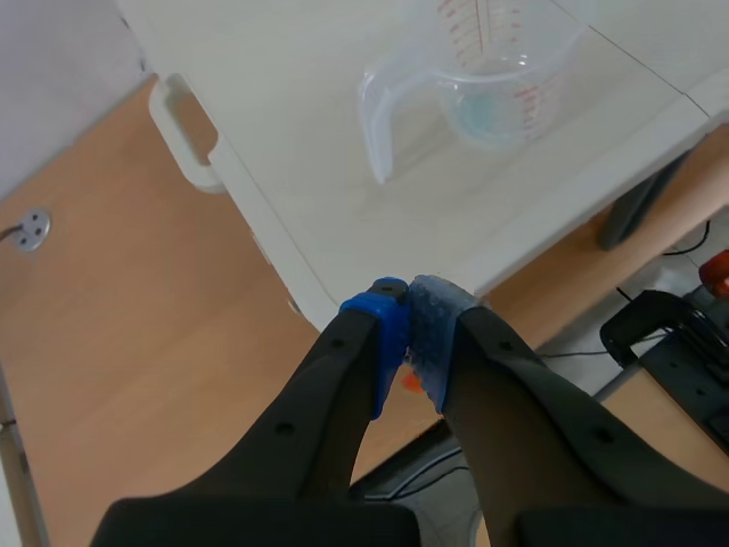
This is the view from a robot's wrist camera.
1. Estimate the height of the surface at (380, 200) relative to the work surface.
22.4 centimetres
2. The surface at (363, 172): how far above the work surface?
22.5 centimetres
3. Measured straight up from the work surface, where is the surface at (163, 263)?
0.0 centimetres
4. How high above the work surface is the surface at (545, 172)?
22.2 centimetres
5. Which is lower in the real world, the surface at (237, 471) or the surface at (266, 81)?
the surface at (266, 81)
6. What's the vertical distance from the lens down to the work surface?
49.2 centimetres
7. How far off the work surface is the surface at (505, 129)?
23.4 centimetres
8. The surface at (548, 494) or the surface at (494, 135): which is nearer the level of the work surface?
the surface at (494, 135)
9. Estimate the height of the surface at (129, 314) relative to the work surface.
0.0 centimetres
